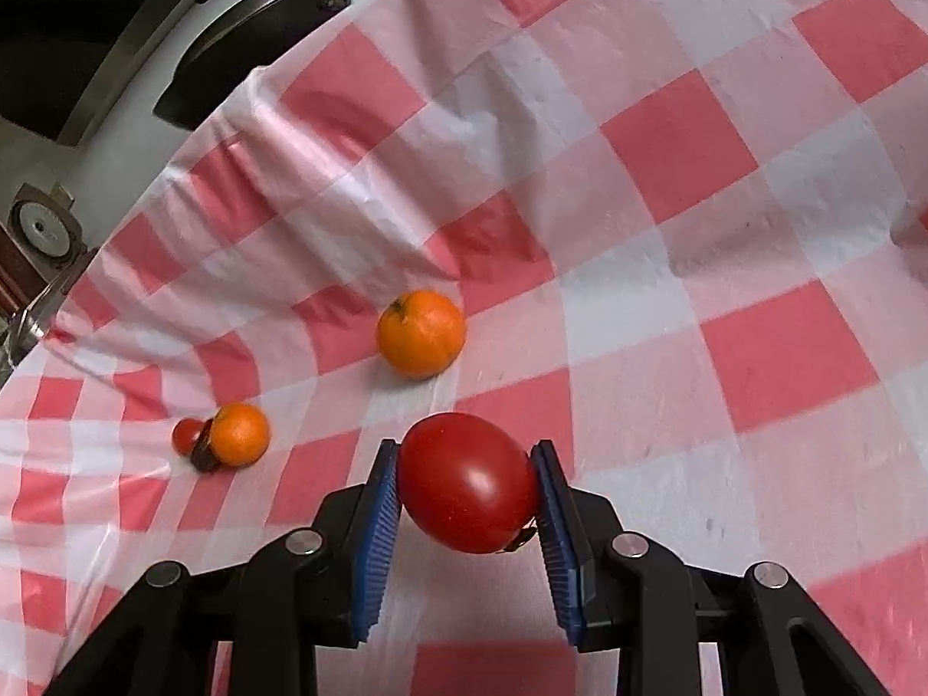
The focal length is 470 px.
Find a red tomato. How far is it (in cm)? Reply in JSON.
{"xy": [465, 478], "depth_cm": 10.2}
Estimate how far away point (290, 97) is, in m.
0.196
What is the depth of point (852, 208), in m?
0.139
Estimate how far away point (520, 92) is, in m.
0.186
